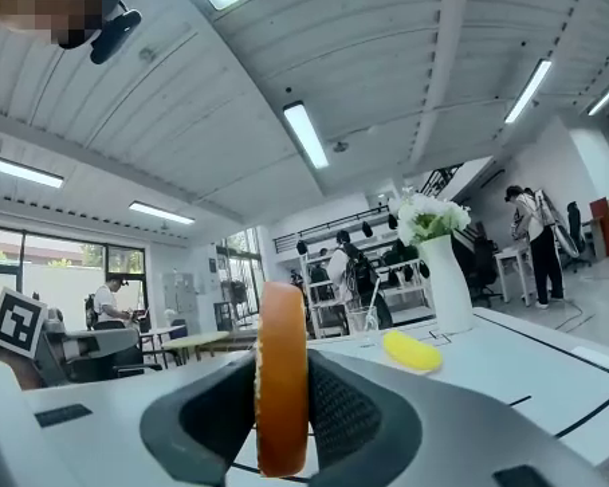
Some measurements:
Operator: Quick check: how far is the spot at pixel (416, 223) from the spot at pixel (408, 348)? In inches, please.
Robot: That's roughly 10.7 in.
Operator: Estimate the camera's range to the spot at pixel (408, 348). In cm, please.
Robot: It's 34.4 cm away.
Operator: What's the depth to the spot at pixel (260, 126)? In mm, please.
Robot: Around 2179 mm.
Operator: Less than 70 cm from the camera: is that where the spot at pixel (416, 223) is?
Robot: Yes.
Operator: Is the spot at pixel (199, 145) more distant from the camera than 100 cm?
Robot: Yes.
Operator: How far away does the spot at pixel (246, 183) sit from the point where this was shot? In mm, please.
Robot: The depth is 3228 mm.
